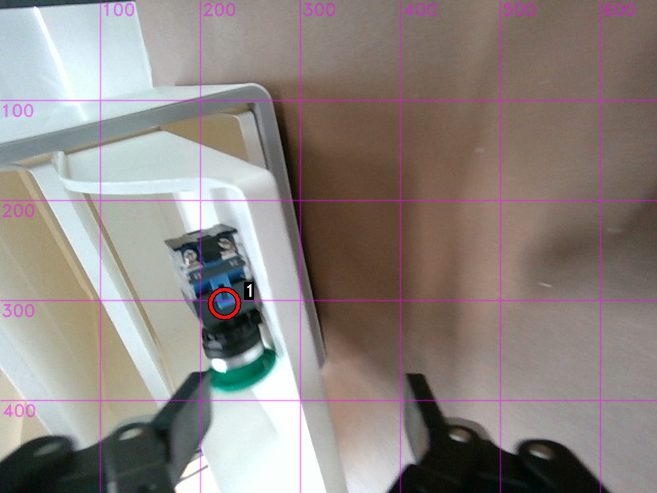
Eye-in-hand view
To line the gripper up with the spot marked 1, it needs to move 0.04 m left.
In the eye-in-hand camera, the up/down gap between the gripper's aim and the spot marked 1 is 0.04 m up.
